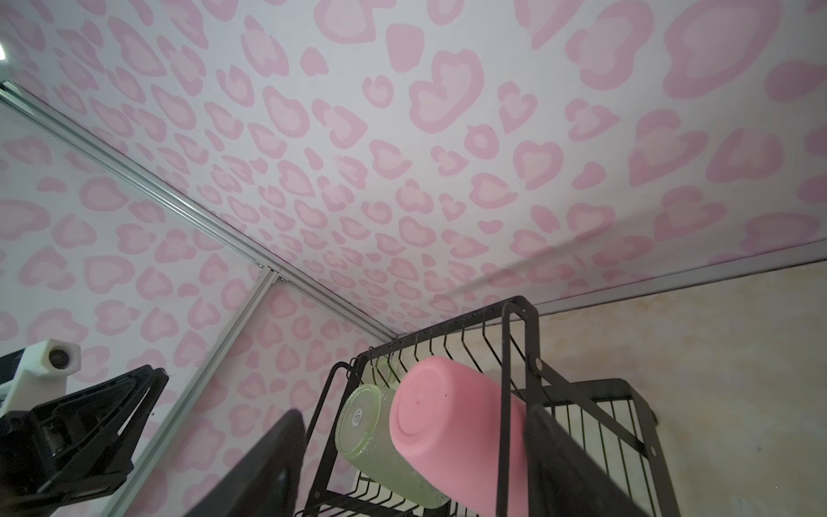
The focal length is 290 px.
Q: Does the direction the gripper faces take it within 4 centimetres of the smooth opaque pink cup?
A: no
